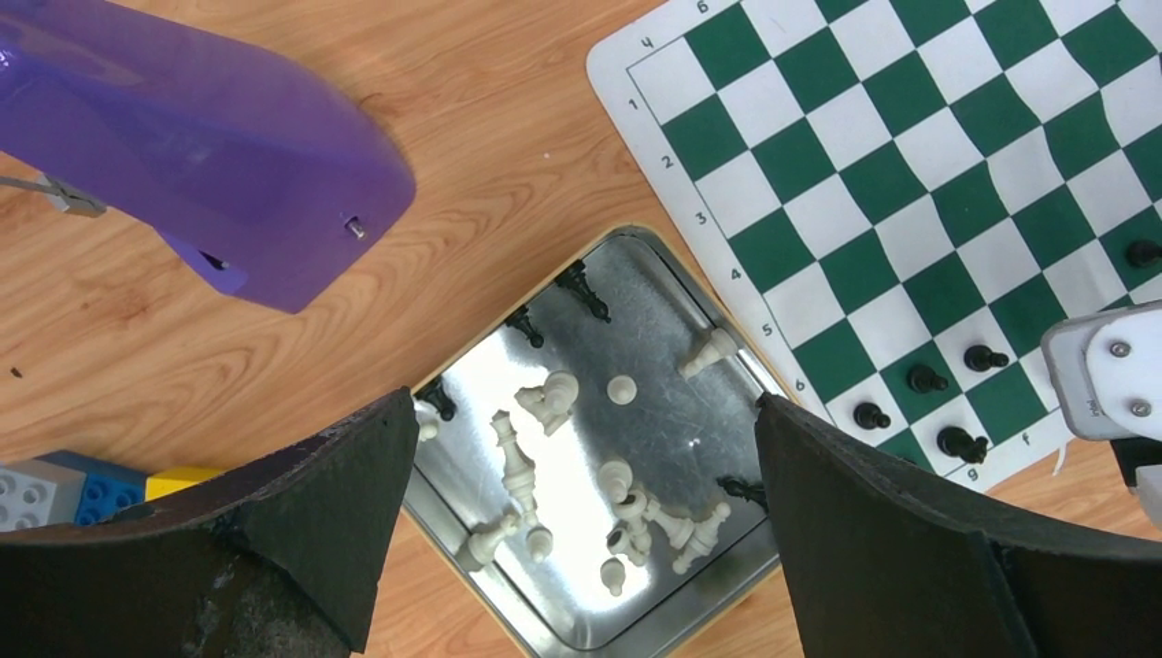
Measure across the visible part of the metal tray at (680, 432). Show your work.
Real size ≈ 19.5 cm
Edges: (472, 582), (750, 351)
Size in the image = √((750 − 472)² + (582 − 351)²) = 361 px
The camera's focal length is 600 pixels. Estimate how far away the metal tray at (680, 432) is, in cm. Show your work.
Distance from the camera = focal length × real size ÷ size in the image = 600 × 19.5 ÷ 361 = 32.4 cm
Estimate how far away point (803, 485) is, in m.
0.12
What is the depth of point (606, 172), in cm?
33.6
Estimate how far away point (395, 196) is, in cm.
31.2
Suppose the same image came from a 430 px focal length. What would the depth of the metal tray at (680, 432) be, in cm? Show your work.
Distance from the camera = focal length × real size ÷ size in the image = 430 × 19.5 ÷ 361 = 23.2 cm
